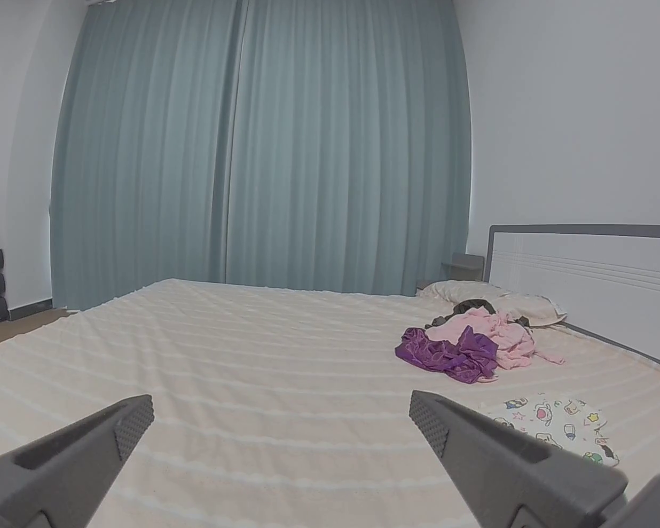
Which sits further from the lens, the surface at [329, 201] or the surface at [535, 289]?
The surface at [329, 201]
How far off is the surface at [54, 79] from whoever took this picture? Use feet. A rough figure will do.
About 4 ft
Distance, the surface at [54, 79] to the surface at [382, 406]? Use feet. A rough figure will do.
About 10 ft
Give the depth of the surface at [96, 299] relative to the camera. Use feet. A rough figure will do.
About 5 ft
I'm trying to figure out how much farther back the surface at [410, 113] is than the surface at [382, 406]. Any idea? Use feet. A rough figure will do.
About 4 ft
I want to know how far the surface at [450, 117] is from the camera. Use feet. A rough figure will do.
About 6 ft
What is the Euclidean distance between the surface at [410, 113] and the surface at [535, 289]? Use feet. A rough figure will do.
About 5 ft
